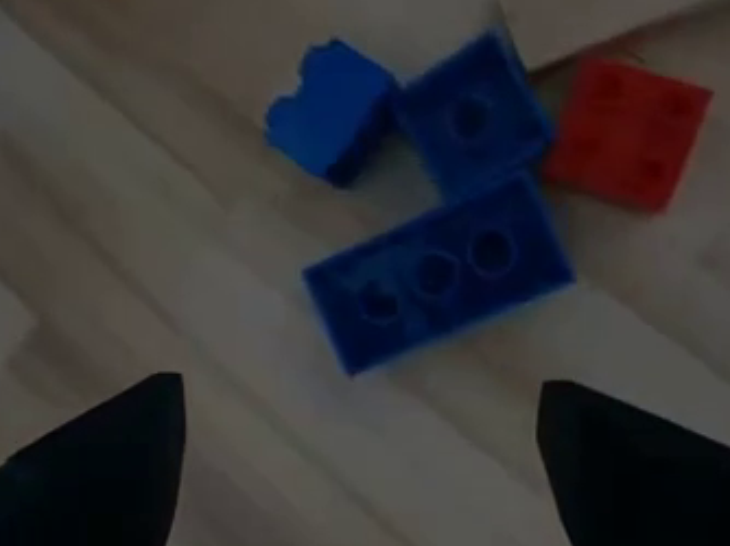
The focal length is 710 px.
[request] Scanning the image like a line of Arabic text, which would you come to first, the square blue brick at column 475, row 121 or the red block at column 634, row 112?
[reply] The red block.
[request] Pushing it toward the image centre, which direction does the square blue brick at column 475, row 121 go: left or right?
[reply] Left.
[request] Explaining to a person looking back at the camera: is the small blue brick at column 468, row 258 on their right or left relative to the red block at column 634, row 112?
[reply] Right.
